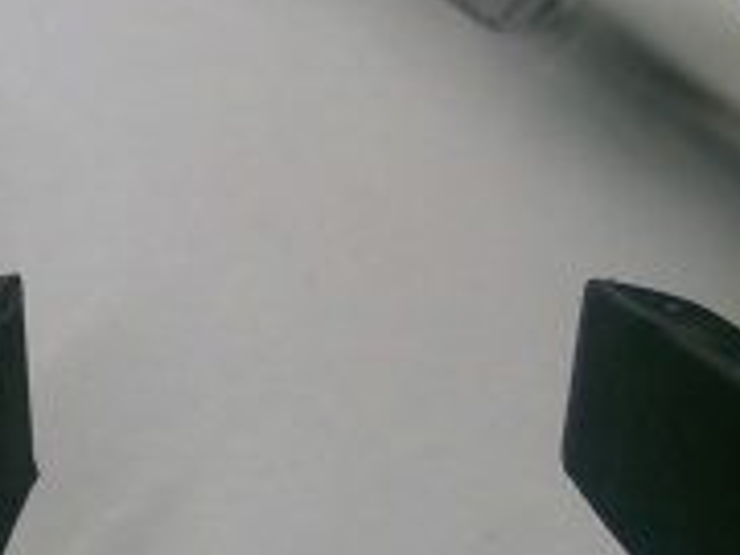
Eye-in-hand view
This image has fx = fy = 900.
<question>At what distance from the camera does the surface at [425, 215] appear?</question>
<answer>Approx. 0.277 m.</answer>
<question>which is deeper the surface at [725, 178] or the surface at [166, 515]</question>
<answer>The surface at [725, 178].</answer>
<question>So how far away from us is the surface at [709, 224] in this picture?</question>
<answer>Approx. 0.361 m.</answer>
<question>Which is nearest the camera out of the surface at [330, 339] and the surface at [635, 154]?</question>
<answer>The surface at [330, 339].</answer>
